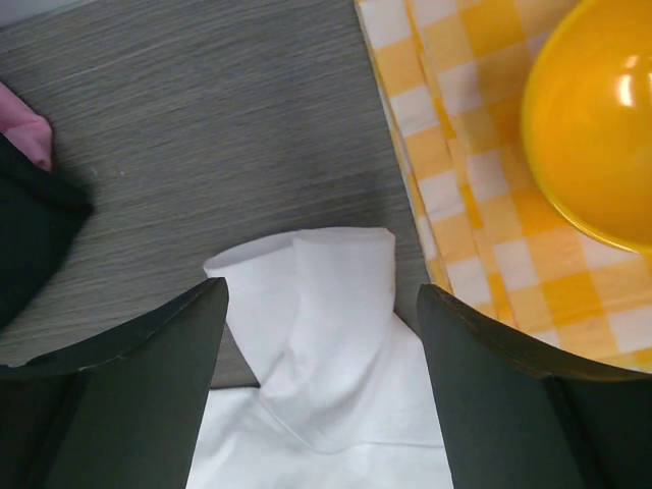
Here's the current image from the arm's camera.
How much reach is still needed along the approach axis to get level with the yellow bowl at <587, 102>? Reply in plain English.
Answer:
Looks like 8.7cm.
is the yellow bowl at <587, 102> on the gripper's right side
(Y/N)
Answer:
Y
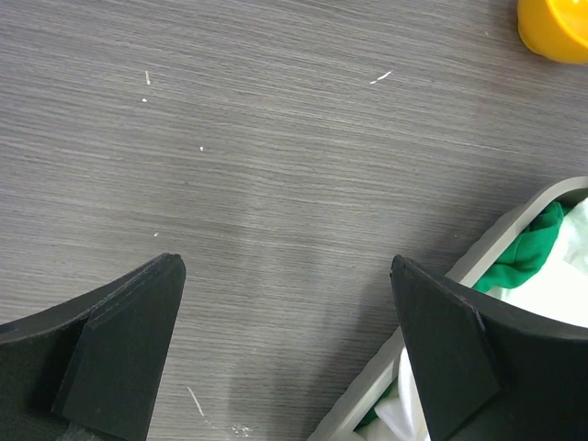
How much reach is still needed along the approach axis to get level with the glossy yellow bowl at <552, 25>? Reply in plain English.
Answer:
Looks like 20.4cm.
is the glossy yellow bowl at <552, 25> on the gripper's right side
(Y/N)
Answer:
Y
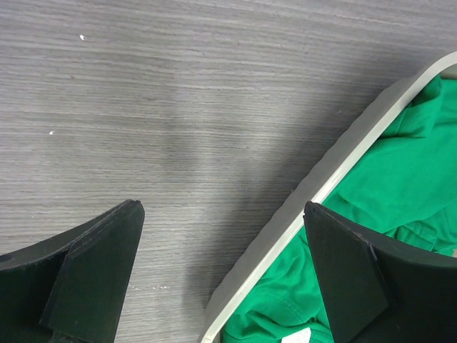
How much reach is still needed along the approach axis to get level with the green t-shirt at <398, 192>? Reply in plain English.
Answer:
Looks like 6.3cm.
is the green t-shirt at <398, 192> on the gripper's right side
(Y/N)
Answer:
Y
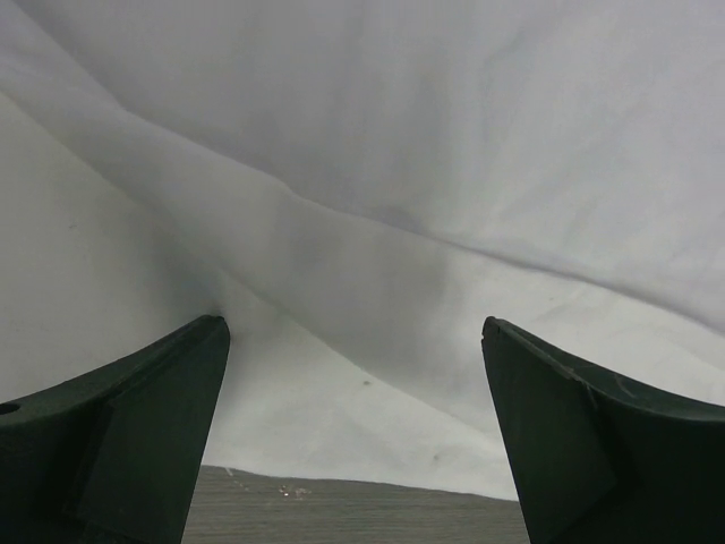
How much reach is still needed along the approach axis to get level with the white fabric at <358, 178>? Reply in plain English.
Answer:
Looks like 3.5cm.
